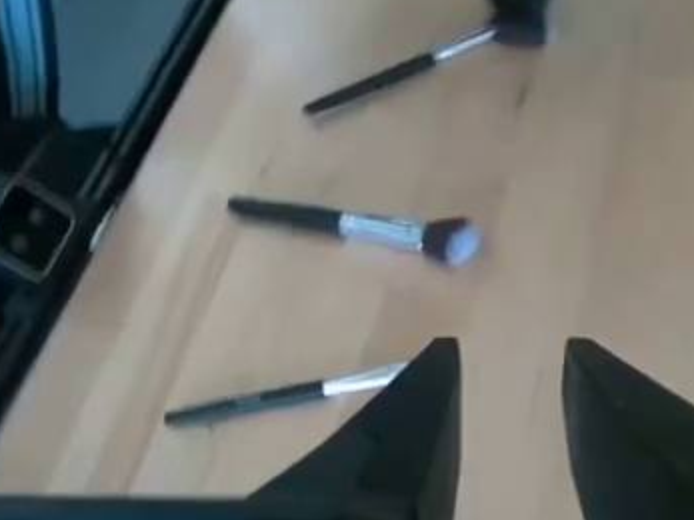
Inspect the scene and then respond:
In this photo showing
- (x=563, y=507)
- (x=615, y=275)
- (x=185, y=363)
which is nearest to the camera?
(x=563, y=507)

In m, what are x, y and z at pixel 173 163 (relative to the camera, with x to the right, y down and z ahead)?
(-0.105, -0.060, 0.426)

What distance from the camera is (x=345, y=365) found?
12.19 inches

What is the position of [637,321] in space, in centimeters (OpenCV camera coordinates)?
(12.6, 2.6, 26.5)

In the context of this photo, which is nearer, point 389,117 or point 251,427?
point 251,427

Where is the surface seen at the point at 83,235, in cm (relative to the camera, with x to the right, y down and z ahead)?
(-15.1, -1.4, 41.1)

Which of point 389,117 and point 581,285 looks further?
point 389,117

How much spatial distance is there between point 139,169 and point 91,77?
0.087m

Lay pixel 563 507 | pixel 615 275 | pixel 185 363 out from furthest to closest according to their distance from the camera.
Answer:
pixel 185 363
pixel 615 275
pixel 563 507

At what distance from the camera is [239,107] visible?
0.431 m

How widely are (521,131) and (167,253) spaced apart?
20.9cm

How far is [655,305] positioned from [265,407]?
184 millimetres

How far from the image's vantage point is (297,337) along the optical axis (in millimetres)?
328

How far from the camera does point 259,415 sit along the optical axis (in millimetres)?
314

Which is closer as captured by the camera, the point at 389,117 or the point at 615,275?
the point at 615,275

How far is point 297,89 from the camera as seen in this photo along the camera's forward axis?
0.420m

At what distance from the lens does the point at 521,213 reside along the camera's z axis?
0.314m

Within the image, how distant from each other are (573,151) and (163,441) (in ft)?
0.815

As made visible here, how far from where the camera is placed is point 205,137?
0.428 metres

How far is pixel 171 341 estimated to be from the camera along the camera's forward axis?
35.7cm

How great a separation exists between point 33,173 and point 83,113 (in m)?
0.067

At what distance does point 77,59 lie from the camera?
486mm

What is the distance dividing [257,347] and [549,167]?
17.3cm
